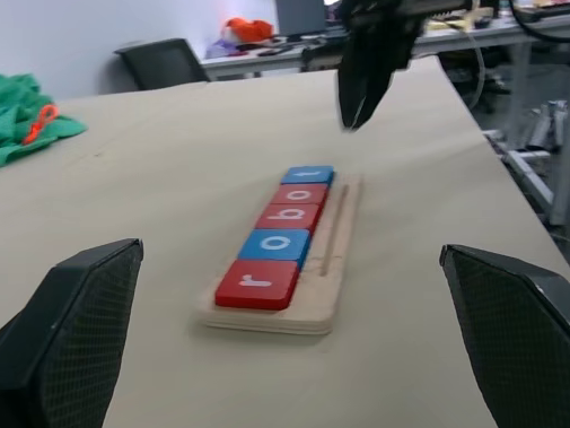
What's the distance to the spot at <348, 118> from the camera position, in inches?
12.6 in.
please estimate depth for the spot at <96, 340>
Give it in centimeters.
7.2 cm.
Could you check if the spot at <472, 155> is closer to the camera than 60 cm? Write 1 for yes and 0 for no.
1
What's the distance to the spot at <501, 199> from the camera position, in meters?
0.304 m.
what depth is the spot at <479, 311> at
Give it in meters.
0.087 m.
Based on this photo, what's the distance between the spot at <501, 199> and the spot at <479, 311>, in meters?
0.243 m.
